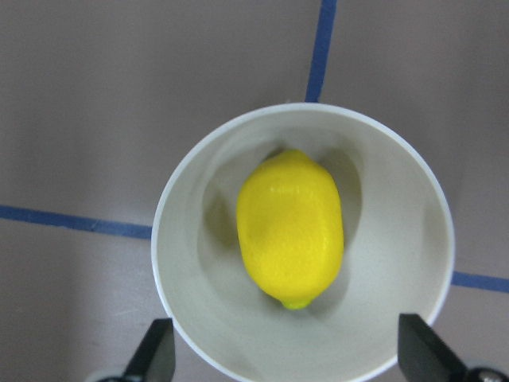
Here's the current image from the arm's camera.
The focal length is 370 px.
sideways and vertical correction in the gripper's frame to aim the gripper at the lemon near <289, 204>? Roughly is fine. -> Right 5 mm / up 46 mm.
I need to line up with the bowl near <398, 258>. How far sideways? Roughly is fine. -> Right 71 mm.
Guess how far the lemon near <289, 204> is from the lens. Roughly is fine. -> Around 195 mm.
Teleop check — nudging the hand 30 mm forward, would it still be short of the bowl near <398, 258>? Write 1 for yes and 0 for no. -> 1
